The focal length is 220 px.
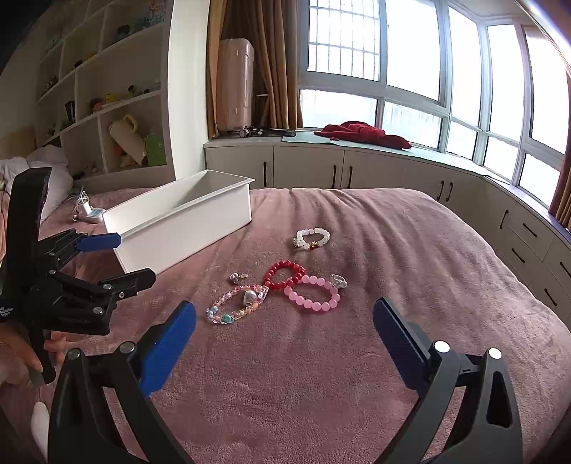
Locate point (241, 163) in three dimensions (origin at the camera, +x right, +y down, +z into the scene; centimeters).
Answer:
(-22.3, -37.5, 105.2)

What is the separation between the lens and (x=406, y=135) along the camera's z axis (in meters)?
1.50

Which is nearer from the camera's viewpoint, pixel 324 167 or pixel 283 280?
pixel 283 280

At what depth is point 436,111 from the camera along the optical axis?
4.310 ft

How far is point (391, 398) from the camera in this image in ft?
0.50

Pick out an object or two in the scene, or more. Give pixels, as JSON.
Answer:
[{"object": "little clear ring", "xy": [338, 281]}]

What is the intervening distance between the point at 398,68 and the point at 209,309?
6.534 ft

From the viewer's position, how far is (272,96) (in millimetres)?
1159

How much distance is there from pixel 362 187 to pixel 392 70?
115.2 cm

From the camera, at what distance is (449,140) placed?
146.8 centimetres

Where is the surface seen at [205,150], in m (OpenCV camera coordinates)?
(-0.410, -0.447, 1.009)

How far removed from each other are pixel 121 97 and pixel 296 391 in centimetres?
119.1

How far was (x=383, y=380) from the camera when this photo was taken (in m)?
0.17

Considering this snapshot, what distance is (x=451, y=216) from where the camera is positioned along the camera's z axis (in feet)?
1.46

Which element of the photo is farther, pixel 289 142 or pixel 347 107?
pixel 347 107

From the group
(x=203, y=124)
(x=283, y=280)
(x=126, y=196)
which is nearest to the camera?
(x=283, y=280)

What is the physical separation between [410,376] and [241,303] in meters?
0.25

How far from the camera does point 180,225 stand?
0.34 m
